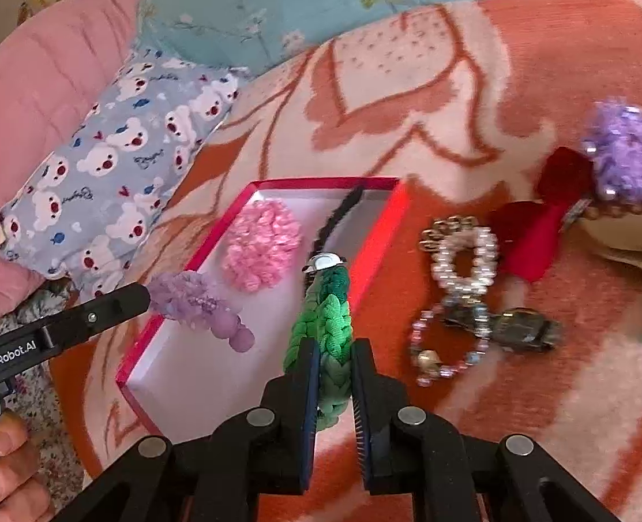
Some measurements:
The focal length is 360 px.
depth of the point at 240,278
(Unit: cm) Round it. Say it as you would aloud.
Answer: Thirty-three centimetres
How far away does the point at 614,239 sit from the point where this was shot (cm)? Round it. Say it as you would aloud.
Answer: Fifteen centimetres
In terms of depth, which comes first from the camera: the point at 344,235 or the point at 371,510?
Answer: The point at 371,510
In the actual world, the point at 77,197 is how far from the point at 552,137 (cm)? Round it. Say it as you would aloud.
Answer: Sixty-six centimetres
